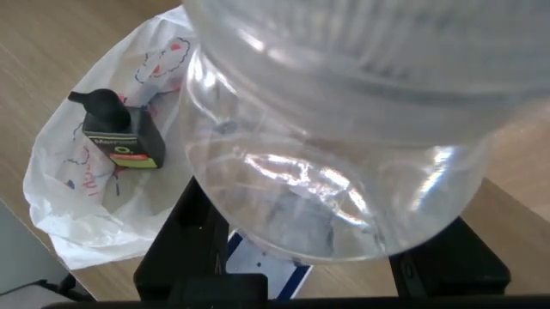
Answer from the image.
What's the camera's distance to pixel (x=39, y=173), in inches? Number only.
11.9

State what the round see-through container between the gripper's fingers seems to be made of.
Clear plastic

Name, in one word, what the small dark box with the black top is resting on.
Bag

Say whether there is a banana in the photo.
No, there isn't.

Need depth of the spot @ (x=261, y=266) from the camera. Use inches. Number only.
11.6

